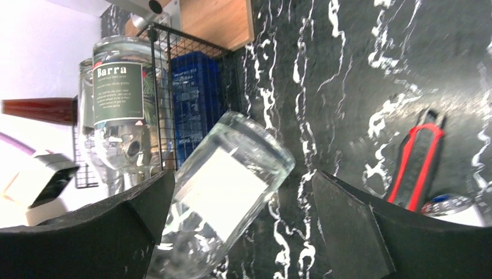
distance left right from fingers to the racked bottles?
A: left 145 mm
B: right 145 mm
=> A
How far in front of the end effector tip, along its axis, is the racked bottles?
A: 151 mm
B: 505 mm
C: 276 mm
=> A
